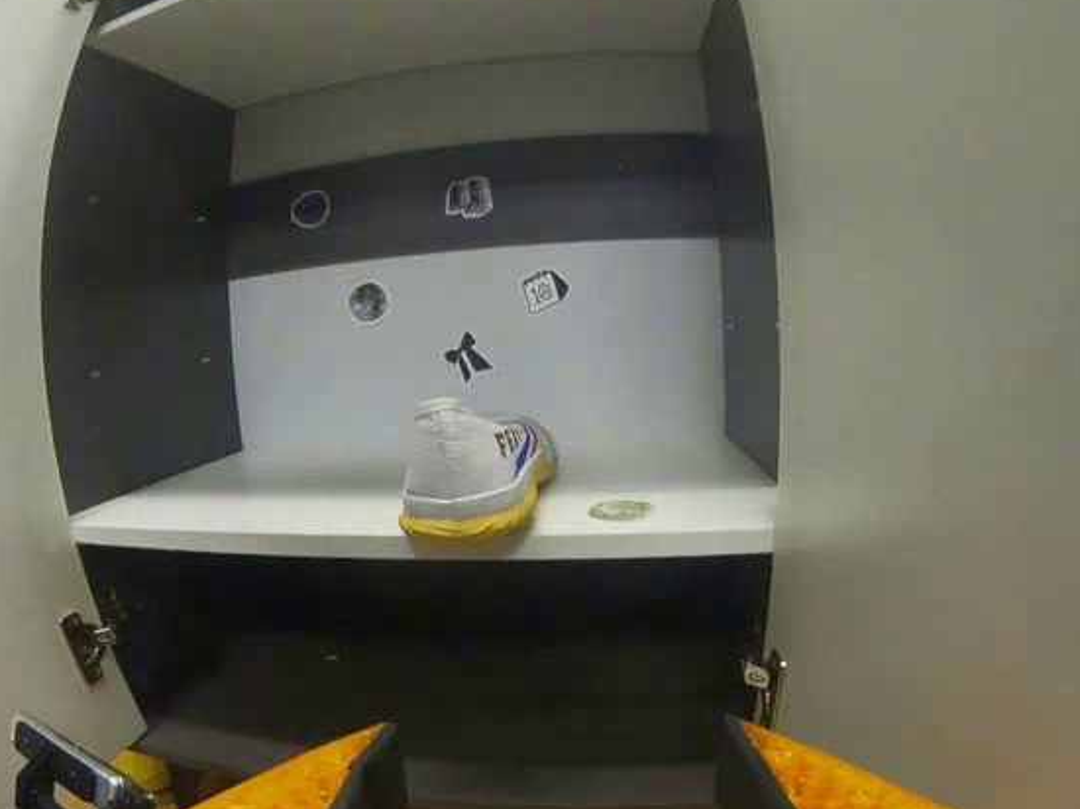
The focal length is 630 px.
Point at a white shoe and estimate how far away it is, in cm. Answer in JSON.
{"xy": [482, 454], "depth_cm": 28.6}
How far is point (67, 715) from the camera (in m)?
0.292
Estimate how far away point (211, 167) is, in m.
0.491
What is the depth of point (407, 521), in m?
0.300
